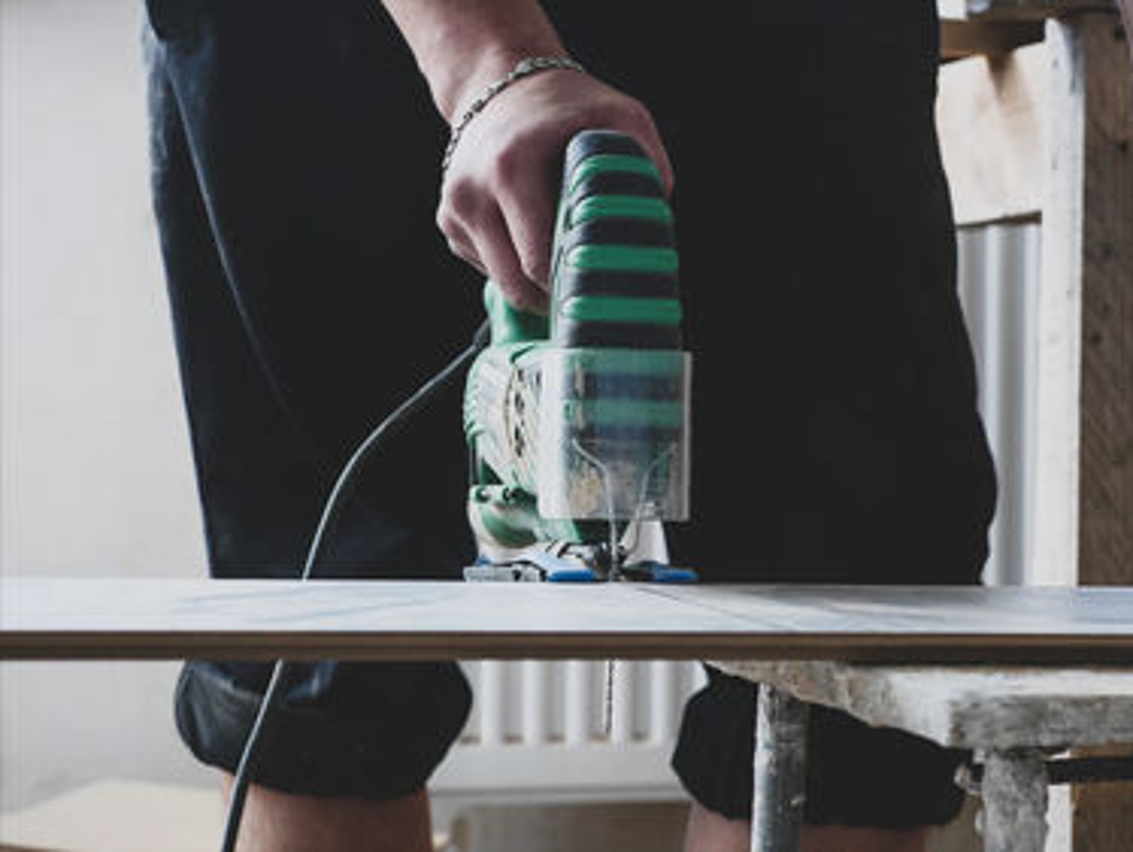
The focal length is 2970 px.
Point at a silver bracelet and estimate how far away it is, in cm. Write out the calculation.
Pixel: (501, 86)
Opposite edges: (443, 153), (568, 59)
Size in pixels = sqrt((568 - 443)**2 + (153 - 59)**2) = 156 px
Real size ~ 6.8 cm
Distance from the camera = focal length * real size / size in pixels = 2970 * 6.8 / 156 = 129.5 cm
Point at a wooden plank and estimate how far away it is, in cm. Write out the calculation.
Pixel: (1089, 313)
Opposite edges: (1083, 580), (1095, 16)
Size in pixels = sqrt((1095 - 1083)**2 + (580 - 16)**2) = 564 px
Real size ~ 35.7 cm
Distance from the camera = focal length * real size / size in pixels = 2970 * 35.7 / 564 = 188.0 cm
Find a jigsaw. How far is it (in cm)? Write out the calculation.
Pixel: (586, 389)
Opposite edges: (555, 580), (622, 134)
Size in pixels = sqrt((622 - 555)**2 + (580 - 134)**2) = 451 px
Real size ~ 18.8 cm
Distance from the camera = focal length * real size / size in pixels = 2970 * 18.8 / 451 = 123.8 cm
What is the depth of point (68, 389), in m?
2.59
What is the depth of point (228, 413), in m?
1.65
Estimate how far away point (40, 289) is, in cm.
257.5
